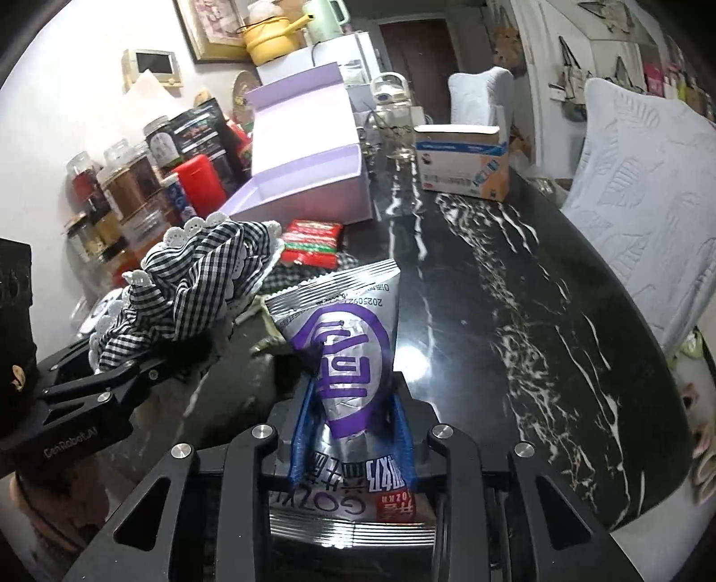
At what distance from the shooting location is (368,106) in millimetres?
671

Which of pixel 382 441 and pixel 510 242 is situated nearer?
pixel 382 441

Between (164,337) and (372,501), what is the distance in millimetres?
116

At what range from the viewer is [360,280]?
0.119 meters

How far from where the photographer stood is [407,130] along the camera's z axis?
1.519 ft

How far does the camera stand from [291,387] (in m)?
0.178

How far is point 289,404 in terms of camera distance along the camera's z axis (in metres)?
0.093

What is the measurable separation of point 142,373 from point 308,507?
3.74 inches

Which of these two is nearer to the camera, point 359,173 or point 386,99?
point 359,173

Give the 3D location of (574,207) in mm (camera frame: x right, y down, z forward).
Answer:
(470, -206, 415)

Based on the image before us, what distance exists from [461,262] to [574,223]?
43.3 cm

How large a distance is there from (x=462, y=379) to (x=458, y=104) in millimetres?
958

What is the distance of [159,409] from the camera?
7.40 inches

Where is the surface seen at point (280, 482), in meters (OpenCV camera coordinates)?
(-0.020, 0.049, 0.064)

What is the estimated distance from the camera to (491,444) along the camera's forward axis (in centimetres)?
11.6

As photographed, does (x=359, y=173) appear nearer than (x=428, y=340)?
No

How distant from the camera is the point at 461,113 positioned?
69.5cm
